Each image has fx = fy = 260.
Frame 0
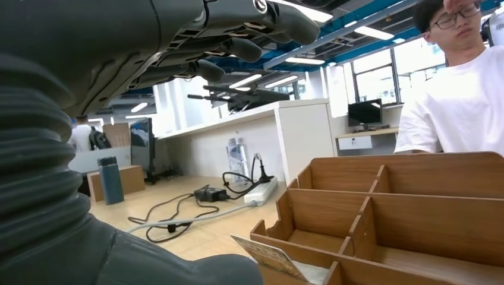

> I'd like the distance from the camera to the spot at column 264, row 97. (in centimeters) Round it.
70 cm
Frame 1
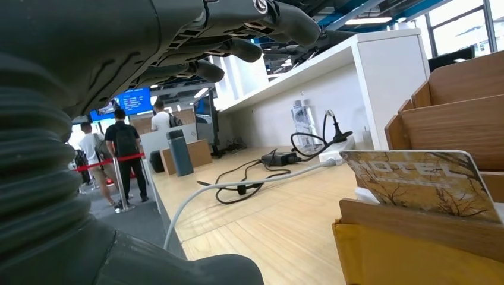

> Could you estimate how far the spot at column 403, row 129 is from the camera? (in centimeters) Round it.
25 cm
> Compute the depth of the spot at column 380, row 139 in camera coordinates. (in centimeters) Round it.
50 cm
